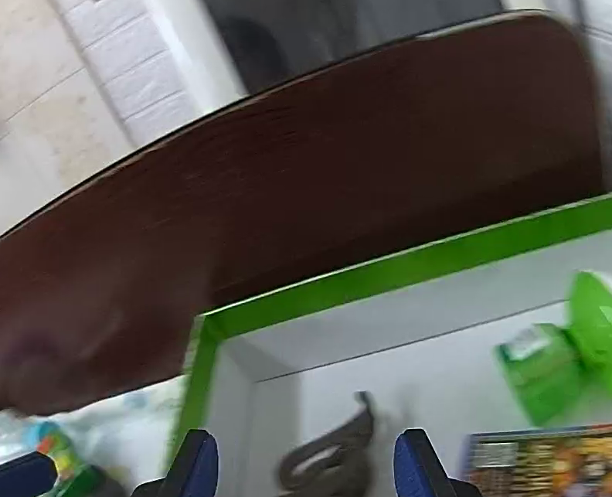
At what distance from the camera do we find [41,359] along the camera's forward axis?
0.30 m

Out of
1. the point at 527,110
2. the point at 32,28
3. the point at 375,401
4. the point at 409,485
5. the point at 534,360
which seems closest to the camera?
the point at 409,485

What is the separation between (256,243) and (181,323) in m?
0.07

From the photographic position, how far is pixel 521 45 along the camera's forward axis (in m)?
0.20

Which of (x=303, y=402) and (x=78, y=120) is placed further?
(x=78, y=120)

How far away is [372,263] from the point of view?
0.24 m

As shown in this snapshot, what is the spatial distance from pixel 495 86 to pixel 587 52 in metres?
0.06

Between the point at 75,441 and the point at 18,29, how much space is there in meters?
0.66

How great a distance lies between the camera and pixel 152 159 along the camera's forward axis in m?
0.23

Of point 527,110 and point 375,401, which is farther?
point 375,401

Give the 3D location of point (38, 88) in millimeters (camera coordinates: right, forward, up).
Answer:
(-441, 678, 283)

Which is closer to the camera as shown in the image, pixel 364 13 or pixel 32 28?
pixel 364 13

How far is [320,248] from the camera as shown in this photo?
25.9 cm

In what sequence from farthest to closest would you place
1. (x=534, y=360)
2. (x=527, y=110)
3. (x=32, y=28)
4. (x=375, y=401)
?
(x=32, y=28)
(x=375, y=401)
(x=527, y=110)
(x=534, y=360)

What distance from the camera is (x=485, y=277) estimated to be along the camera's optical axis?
246 mm

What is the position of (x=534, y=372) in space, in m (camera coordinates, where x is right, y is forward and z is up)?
(0.100, 0.185, -0.051)

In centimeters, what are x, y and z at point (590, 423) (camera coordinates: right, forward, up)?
(13.4, 18.3, -7.7)

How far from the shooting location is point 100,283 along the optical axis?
0.27 m

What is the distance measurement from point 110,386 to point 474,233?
0.27m

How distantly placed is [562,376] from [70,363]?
0.31 m

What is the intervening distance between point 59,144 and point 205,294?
62.8 centimetres

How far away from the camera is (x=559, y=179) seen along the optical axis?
23.6 cm

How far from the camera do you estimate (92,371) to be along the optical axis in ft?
1.01
